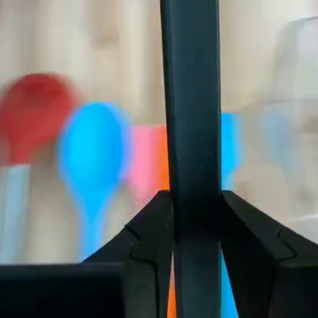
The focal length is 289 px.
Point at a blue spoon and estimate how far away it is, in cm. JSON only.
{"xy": [94, 154], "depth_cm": 25.3}
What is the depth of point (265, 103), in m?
0.309
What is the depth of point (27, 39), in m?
0.299
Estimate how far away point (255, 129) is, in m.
0.299
